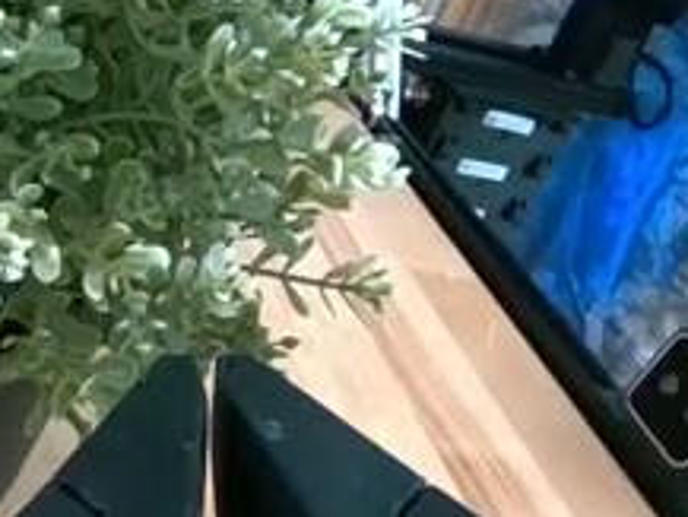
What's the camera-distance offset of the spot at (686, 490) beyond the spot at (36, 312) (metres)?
0.252
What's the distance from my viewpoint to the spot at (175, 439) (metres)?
0.082
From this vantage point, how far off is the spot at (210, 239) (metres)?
0.214
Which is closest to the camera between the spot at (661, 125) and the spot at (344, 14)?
spot at (344, 14)
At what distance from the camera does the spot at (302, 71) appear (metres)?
0.208
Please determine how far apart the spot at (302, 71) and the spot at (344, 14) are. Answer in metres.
0.019
